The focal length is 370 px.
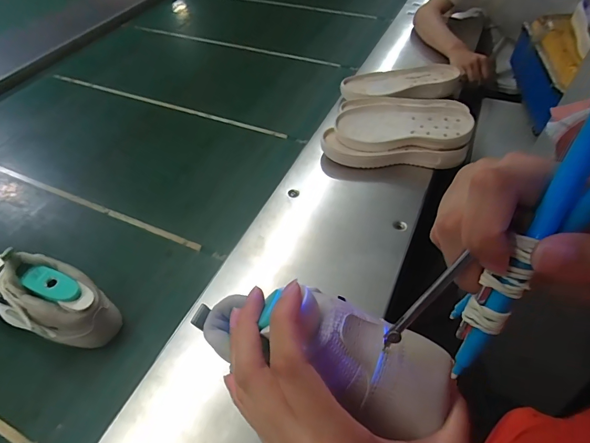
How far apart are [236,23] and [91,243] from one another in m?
0.990

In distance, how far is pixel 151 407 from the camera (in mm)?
412

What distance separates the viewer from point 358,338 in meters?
0.192

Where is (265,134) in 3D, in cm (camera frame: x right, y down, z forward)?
(-6.2, -18.0, 76.4)

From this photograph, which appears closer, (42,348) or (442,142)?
(42,348)

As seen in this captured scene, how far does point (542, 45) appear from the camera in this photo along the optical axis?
698 mm

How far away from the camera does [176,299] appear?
0.530 m

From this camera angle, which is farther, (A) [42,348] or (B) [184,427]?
(A) [42,348]

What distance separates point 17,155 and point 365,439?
2.810ft

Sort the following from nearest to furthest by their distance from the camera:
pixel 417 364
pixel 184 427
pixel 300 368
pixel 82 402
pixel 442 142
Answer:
pixel 300 368 → pixel 417 364 → pixel 184 427 → pixel 82 402 → pixel 442 142

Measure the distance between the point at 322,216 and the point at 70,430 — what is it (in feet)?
1.391

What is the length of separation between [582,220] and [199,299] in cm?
44.1

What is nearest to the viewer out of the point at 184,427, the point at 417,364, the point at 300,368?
the point at 300,368

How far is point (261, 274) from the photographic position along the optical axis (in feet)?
1.713

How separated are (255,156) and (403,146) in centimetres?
28.5

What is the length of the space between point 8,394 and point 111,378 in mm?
120

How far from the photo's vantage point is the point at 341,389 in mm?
189

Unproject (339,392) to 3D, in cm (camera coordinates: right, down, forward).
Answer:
(2.3, 8.8, 19.0)

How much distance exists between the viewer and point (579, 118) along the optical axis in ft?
1.252

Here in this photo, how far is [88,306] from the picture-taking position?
0.420 meters

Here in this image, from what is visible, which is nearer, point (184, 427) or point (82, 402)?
point (184, 427)

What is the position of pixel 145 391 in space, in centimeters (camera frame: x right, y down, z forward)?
(-17.1, 19.6, 42.1)

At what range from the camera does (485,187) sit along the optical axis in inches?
5.65
